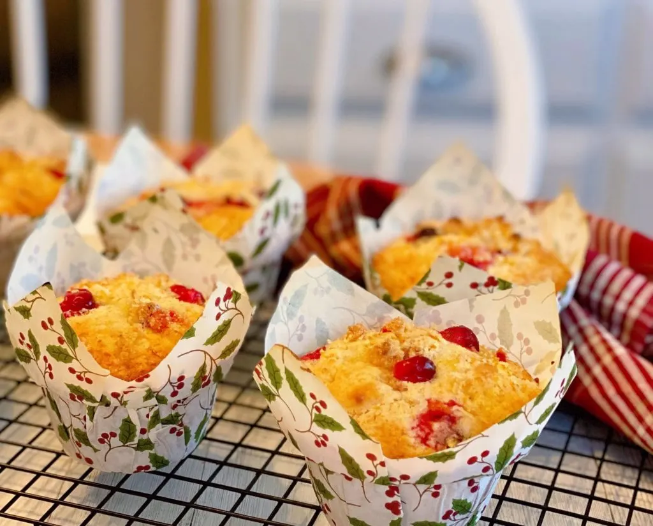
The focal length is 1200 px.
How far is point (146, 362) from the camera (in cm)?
37.4
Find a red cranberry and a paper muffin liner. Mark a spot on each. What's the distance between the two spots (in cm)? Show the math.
Red cranberry: at (414, 369), depth ≈ 35.6 cm
Paper muffin liner: at (363, 458), depth ≈ 32.4 cm
Gap across the image ≈ 2.7 cm
Depth gap = 35.6 - 32.4 = 3.2 cm
Straight-line distance = √(gap across the image² + depth gap²) = √(2.7² + 3.2²) = 4.2 cm
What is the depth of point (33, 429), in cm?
40.9
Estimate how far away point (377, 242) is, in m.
0.478
